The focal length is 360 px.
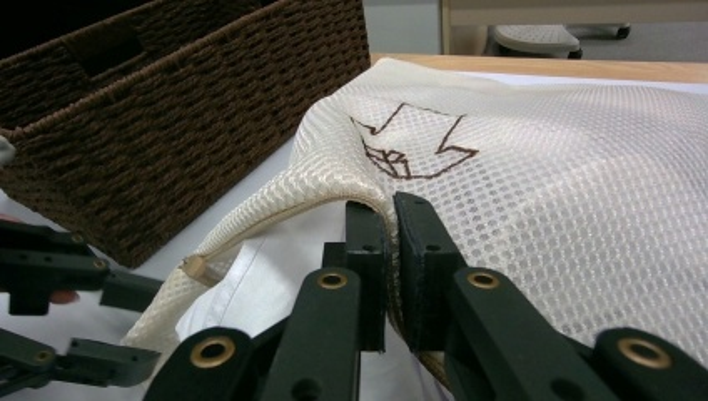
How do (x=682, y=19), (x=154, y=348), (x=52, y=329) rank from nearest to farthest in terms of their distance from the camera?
(x=154, y=348)
(x=52, y=329)
(x=682, y=19)

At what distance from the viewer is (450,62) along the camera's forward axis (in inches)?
18.03

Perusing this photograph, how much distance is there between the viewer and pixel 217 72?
293 millimetres

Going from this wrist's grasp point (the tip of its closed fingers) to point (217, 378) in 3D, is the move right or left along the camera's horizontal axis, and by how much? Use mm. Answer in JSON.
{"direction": "left", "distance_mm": 28}

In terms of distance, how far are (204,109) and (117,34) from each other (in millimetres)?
265

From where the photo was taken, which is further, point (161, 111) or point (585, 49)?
point (585, 49)

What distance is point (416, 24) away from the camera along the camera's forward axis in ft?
4.508

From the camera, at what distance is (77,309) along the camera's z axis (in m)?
0.256

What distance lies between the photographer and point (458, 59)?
1.509 ft

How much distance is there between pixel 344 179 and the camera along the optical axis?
0.327ft

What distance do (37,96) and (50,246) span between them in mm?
288

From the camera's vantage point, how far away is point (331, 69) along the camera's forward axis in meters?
0.410

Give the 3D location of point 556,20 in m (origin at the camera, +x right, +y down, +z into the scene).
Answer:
(0.699, -0.617, 1.228)

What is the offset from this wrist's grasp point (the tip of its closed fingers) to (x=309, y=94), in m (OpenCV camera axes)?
(-0.055, -0.123, 0.277)

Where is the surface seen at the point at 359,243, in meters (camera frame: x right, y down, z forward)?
(0.002, 0.009, 0.081)

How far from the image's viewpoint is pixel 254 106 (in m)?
0.332

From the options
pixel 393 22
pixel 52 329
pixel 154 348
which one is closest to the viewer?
pixel 154 348

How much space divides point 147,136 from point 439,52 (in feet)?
4.466

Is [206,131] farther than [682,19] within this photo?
No

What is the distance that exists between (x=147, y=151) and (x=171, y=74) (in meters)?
0.059

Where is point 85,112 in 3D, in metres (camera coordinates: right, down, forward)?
(-0.168, -0.056, 0.227)

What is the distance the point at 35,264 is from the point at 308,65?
28.3 centimetres

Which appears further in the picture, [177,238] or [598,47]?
[598,47]

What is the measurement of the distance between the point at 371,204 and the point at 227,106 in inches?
9.94

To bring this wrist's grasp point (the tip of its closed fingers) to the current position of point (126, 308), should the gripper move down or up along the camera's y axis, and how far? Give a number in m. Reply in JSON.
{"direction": "down", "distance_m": 0.056}

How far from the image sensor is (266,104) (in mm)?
342

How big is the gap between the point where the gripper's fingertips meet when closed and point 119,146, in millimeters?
221
